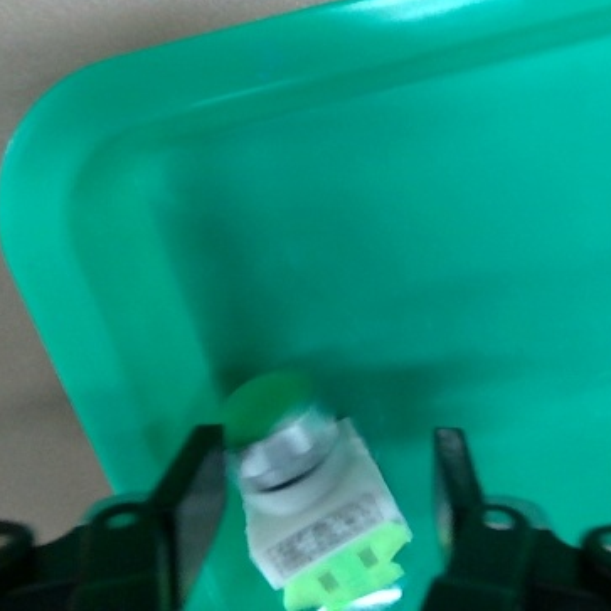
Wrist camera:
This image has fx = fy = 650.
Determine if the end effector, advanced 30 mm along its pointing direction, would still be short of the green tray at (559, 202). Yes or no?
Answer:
no
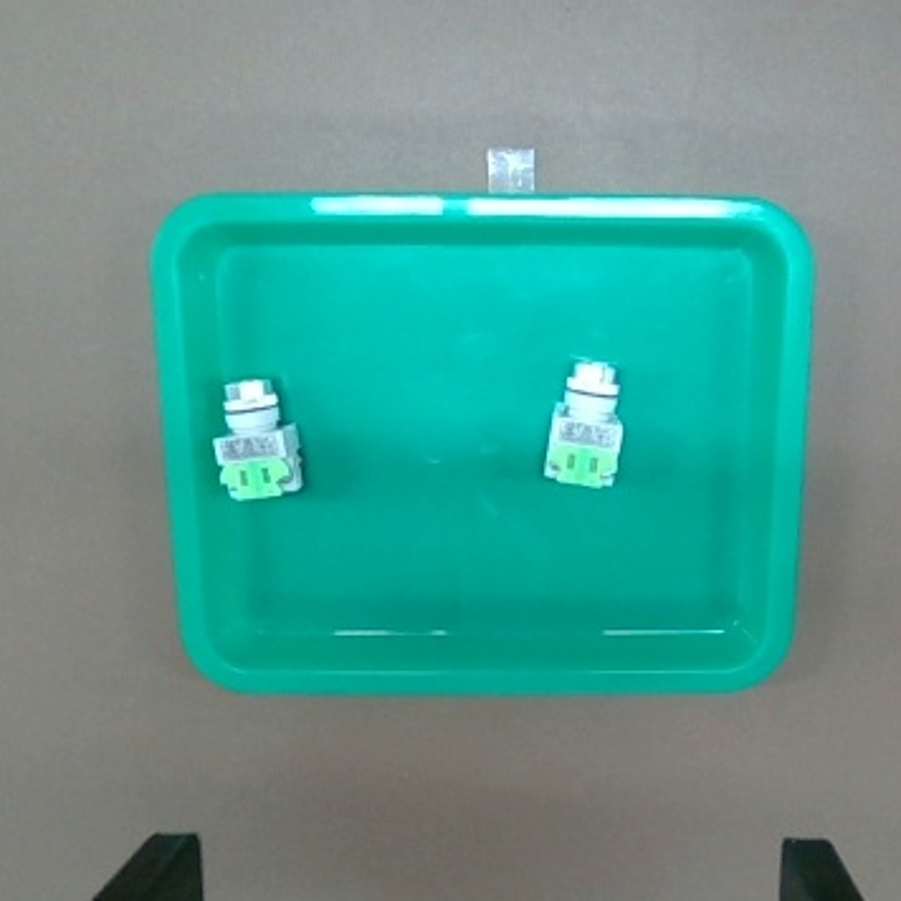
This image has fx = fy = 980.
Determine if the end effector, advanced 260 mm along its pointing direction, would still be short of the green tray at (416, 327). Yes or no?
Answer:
yes
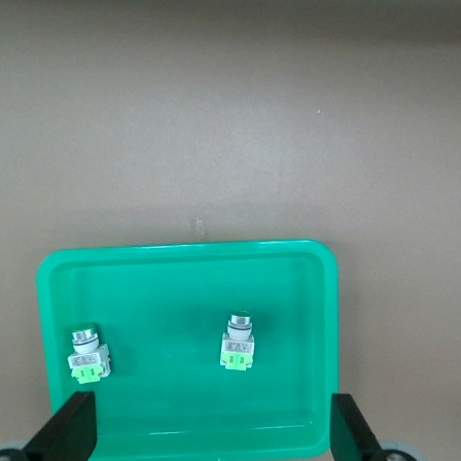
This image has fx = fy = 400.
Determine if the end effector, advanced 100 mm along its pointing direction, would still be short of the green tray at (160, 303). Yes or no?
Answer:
yes
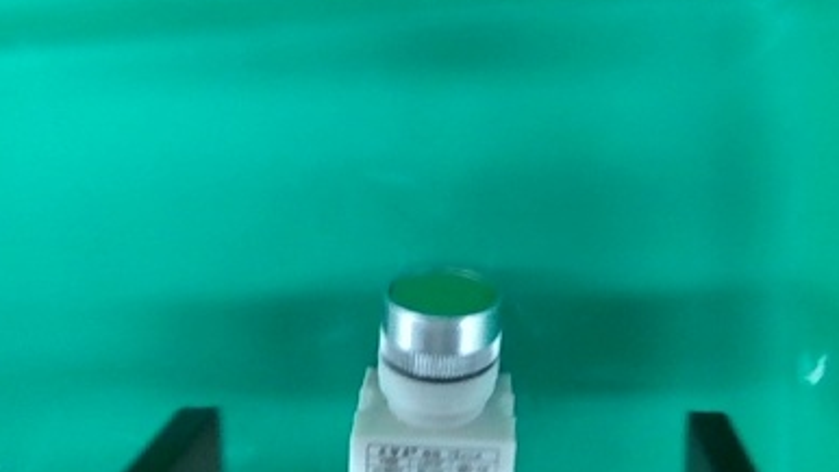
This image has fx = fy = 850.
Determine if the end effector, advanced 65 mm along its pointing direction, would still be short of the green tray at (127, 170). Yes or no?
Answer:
no
